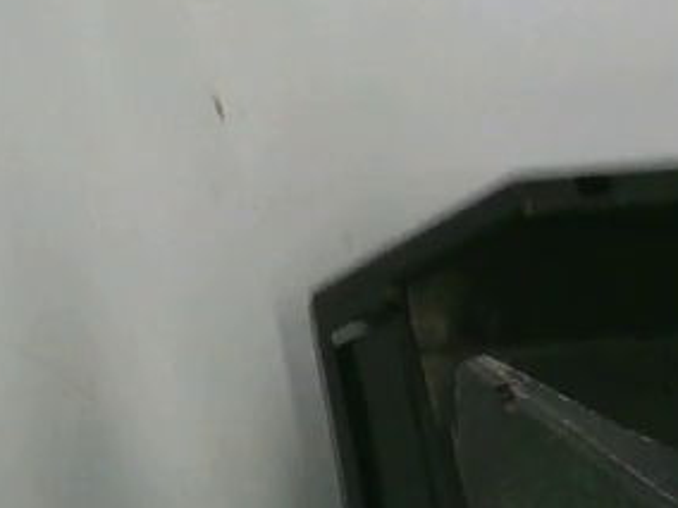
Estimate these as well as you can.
Estimate the camera's range to the spot at (325,373). Tell me briefly.
Answer: 23.4 centimeters.
Seen from the camera, which is farther off, the spot at (168,5) or the spot at (676,211)? Tell me briefly.
Answer: My answer is the spot at (168,5).
Which one is more distant from the lens: the spot at (344,382) or the spot at (352,237)? Tell me briefly.
Answer: The spot at (352,237) is the more distant one.
Work out how far the spot at (612,122) is from the camera's viewpoint. Tell me briefly.
Answer: I'd estimate 31.1 centimeters.
Can you estimate how far the spot at (676,211) is from the spot at (352,237)? Tell me briefly.
Answer: approx 9.6 centimeters
If I'm looking through this camera, how far away is the spot at (407,380)? Tell me briefly.
Answer: Estimated at 21.6 centimeters.
